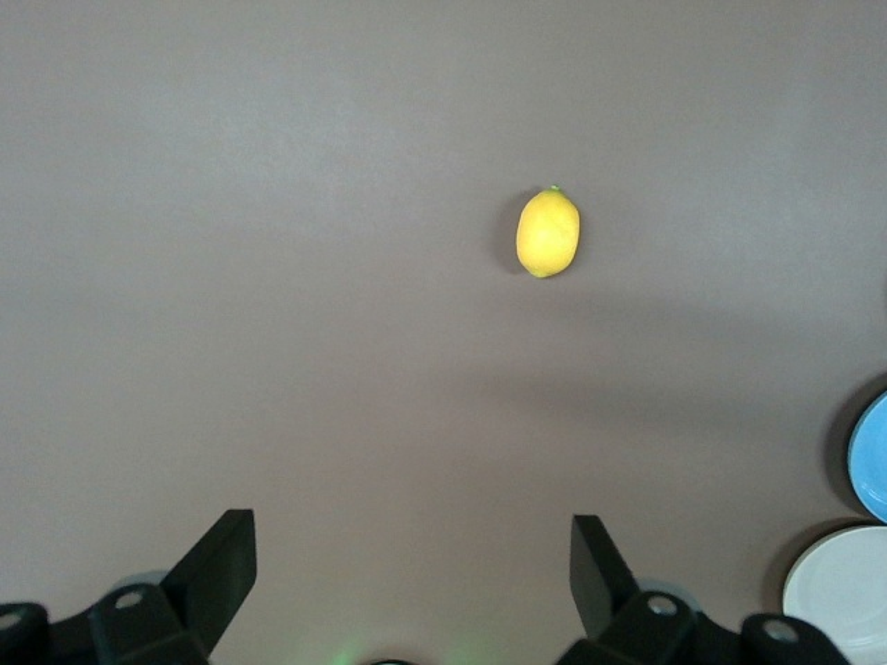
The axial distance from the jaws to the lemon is thirty-eight centimetres.
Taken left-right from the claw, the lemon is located eleven centimetres to the right.
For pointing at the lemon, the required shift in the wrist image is up.
